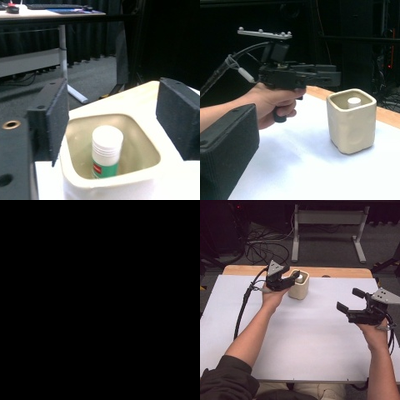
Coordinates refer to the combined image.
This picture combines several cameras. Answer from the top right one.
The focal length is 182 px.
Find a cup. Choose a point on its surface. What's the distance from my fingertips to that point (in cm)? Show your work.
Where the fingertips would meet: at (332, 110), depth ≈ 11.2 cm
Cup: at (350, 125), depth ≈ 33.1 cm
Ahead = object depth - fingertip depth = 33.1 - 11.2 = 21.9 cm
Right of the fingertips ≈ 5.0 cm
Down from the fingertips ≈ 4.0 cm
Straight-line distance = √(ahead² + right² + down²) = √(21.9² + 5.0² + 4.0²) = 22.8 cm
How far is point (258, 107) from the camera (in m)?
0.297
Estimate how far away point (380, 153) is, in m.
0.366
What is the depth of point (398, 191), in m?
0.286
